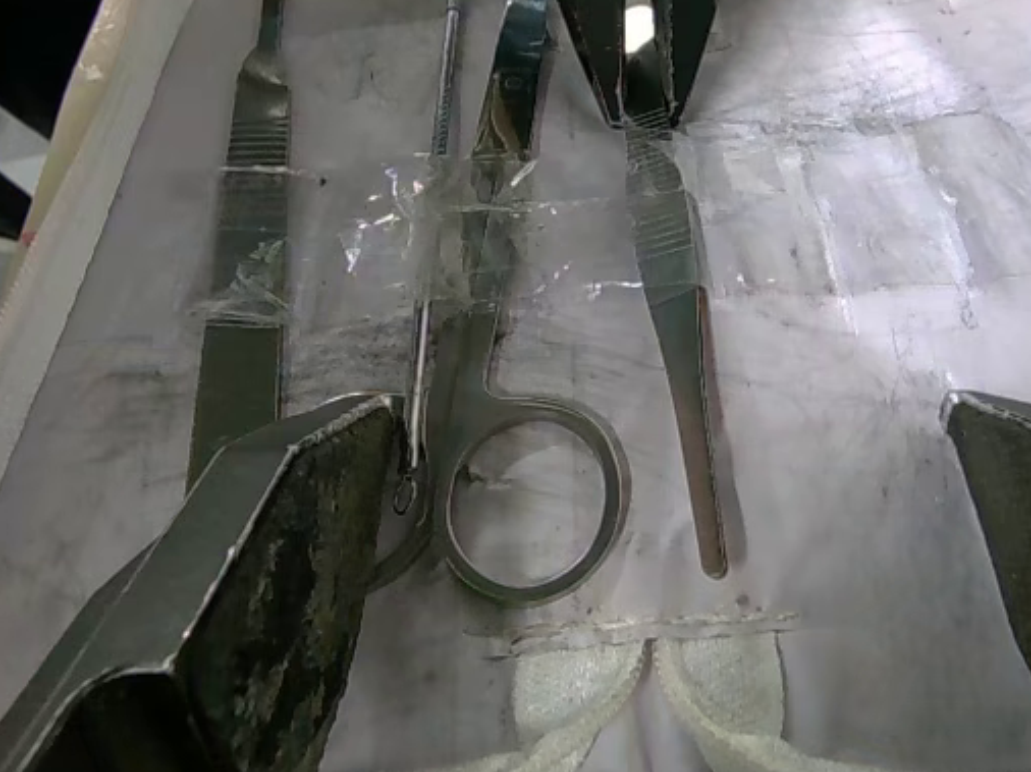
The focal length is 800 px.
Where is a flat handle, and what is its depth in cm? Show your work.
Location: (247, 192)
Opposite edges: (215, 232), (286, 239)
Span in pixels = √((286 − 215)² + (239 − 232)²) = 71 px
Real span ≈ 1.1 cm
Depth = focal length × real span / span in pixels = 800 × 1.1 / 71 = 12.4 cm
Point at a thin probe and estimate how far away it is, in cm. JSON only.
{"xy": [426, 296], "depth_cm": 12.0}
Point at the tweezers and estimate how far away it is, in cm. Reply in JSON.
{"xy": [669, 296], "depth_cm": 11.7}
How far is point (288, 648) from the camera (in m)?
0.07
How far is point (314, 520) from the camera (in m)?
0.07
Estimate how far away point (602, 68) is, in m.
0.13
